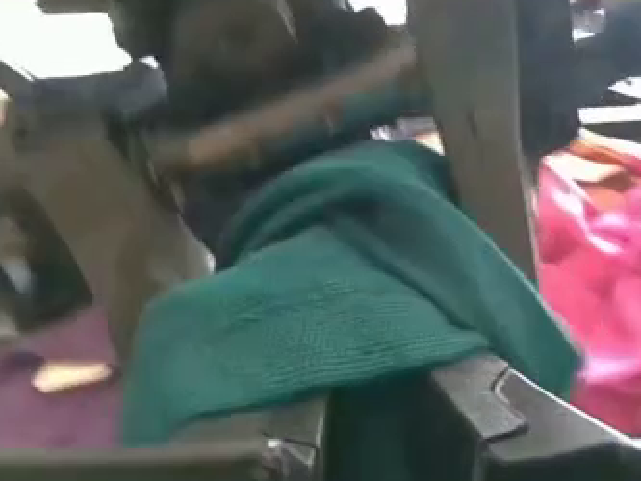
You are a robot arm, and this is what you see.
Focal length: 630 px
Estimate the depth separation of the point at 524,58 relative to the point at 341,353.
Answer:
About 42 millimetres.
What is the distance between the camera and the point at 476,101?
Answer:
About 111 millimetres.
What's the spatial distance between the point at 341,185 and the point at 628,335?
Answer:
About 235 millimetres.
How far from the point at 66,101 is the point at 341,353?
Answer:
About 97 millimetres.
Find how much deeper the point at 628,335 is than the point at 66,101 in this image.
Answer:
About 151 millimetres.
Given the point at 555,81 and the point at 341,185, return the one closer to the camera.
Answer:
The point at 341,185.
